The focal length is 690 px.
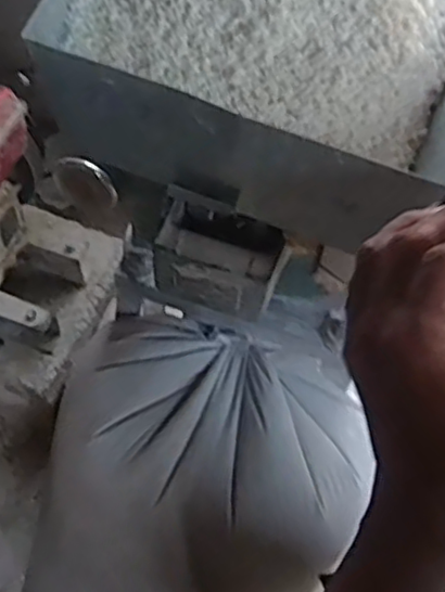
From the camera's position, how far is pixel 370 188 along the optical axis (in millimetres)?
427

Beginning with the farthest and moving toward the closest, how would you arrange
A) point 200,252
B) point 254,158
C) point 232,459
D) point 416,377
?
1. point 232,459
2. point 200,252
3. point 254,158
4. point 416,377

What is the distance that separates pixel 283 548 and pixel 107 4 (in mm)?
682

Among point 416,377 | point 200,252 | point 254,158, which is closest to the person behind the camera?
point 416,377

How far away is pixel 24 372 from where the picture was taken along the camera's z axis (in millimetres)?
1317

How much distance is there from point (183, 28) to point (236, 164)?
96 mm

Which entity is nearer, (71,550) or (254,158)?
(254,158)

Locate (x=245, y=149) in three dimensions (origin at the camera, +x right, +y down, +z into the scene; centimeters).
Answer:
(1.4, -9.3, 43.7)

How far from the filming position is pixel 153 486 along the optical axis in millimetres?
923

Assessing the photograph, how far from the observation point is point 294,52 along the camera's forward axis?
1.460 ft

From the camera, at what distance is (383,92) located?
45.1 centimetres

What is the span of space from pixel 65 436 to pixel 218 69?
665 mm

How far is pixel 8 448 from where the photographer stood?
1.40m

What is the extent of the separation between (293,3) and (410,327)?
238 millimetres

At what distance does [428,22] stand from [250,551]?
2.192ft

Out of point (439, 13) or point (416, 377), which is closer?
point (416, 377)

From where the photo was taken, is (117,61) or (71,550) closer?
(117,61)

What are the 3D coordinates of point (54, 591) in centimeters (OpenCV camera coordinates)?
(-23.8, 41.3, 99.2)

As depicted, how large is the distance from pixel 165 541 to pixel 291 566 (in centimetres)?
16.0

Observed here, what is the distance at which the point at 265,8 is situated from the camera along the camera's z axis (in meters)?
0.43

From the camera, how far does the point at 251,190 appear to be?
1.528 ft

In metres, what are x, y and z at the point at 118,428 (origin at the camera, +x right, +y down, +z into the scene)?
(-0.140, 0.176, 0.937)

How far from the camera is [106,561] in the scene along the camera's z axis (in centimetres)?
96.1
